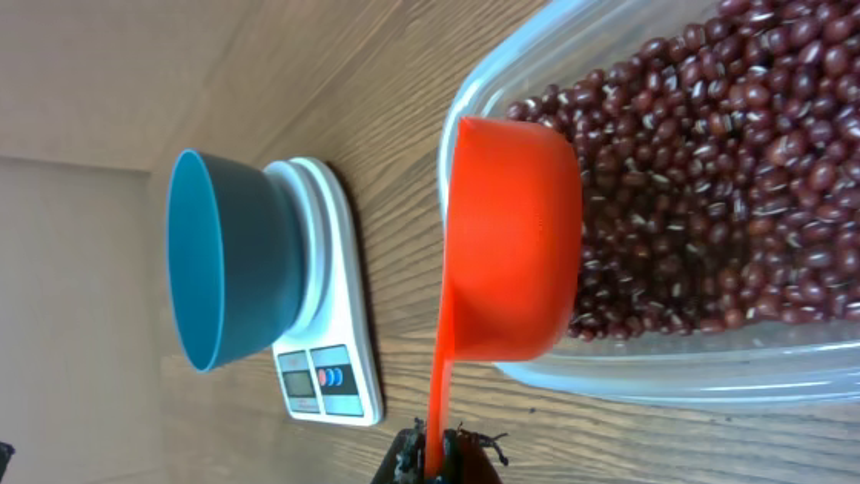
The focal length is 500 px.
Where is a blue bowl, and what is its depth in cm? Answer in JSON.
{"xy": [234, 228], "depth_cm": 31.8}
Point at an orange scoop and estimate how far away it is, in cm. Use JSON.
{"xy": [513, 194], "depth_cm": 10.4}
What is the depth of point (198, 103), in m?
0.721
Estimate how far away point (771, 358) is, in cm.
11.5
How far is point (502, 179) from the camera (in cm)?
10.5
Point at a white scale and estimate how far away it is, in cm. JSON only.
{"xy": [323, 351], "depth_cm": 39.3}
